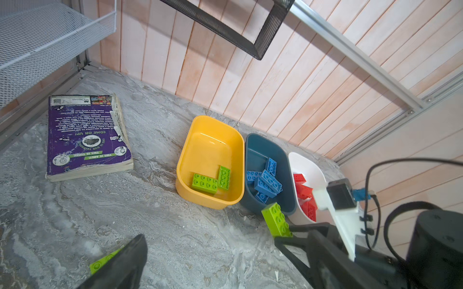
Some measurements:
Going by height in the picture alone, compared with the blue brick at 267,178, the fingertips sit lower.
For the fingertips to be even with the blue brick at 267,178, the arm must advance 31.0 cm.
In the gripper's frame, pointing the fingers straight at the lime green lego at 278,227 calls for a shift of 9.4 cm to the right and 15.7 cm down.
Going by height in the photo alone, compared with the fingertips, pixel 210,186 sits higher.
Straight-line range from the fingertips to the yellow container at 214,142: 43.7 cm.
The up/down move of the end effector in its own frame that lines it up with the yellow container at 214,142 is 13.1 cm down.
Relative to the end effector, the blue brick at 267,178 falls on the right.
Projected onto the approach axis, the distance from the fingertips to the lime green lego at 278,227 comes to 13.6 cm.
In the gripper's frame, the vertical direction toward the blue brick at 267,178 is down.
